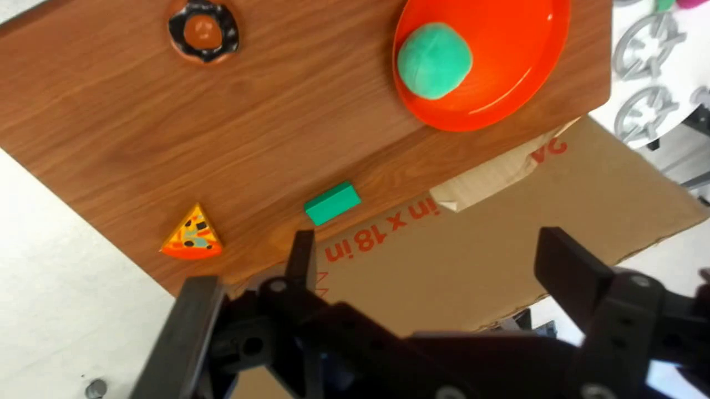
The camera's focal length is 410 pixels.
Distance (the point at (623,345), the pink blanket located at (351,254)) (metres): not visible
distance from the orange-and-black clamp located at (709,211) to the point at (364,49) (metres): no orange-and-black clamp in this image
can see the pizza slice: yes
